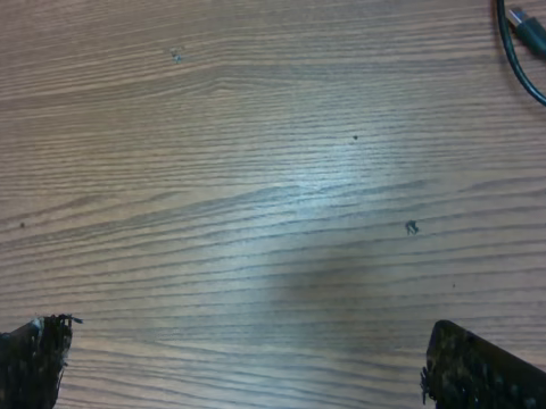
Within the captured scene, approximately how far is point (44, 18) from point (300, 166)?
10.81 inches

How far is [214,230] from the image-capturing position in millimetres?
289

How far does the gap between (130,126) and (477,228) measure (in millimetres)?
278

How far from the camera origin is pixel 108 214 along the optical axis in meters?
0.302

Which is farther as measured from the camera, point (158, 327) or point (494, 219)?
point (158, 327)

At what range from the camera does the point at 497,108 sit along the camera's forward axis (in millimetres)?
268

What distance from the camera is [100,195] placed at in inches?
11.98

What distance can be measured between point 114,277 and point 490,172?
29.7 cm

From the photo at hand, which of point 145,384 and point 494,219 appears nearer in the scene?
point 494,219

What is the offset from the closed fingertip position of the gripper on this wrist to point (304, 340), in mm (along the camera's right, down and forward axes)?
(29, 66, 180)

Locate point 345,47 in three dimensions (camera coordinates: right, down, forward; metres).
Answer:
(0.055, -0.121, 0.285)

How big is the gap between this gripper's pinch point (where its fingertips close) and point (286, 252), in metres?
0.187

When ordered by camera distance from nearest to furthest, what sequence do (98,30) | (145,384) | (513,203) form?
(513,203)
(145,384)
(98,30)

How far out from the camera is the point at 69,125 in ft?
1.026

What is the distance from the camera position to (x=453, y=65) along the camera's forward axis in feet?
0.899

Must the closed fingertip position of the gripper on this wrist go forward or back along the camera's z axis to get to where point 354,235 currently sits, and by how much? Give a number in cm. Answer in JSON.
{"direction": "forward", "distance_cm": 18.0}

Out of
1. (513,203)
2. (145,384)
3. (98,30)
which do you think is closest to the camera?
(513,203)

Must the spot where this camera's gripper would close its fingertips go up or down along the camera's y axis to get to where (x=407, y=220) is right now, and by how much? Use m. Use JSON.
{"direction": "up", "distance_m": 0.023}

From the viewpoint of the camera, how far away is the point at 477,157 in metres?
0.268

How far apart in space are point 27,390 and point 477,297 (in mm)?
268

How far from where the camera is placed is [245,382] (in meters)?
0.278

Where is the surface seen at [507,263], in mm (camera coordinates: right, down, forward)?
(160, 40, 261)

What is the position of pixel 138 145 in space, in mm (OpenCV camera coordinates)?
(-113, -49, 303)

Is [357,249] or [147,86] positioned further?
[147,86]

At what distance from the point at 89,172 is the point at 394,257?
256 mm

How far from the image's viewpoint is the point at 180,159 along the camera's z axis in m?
0.297

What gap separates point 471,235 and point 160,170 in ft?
0.780
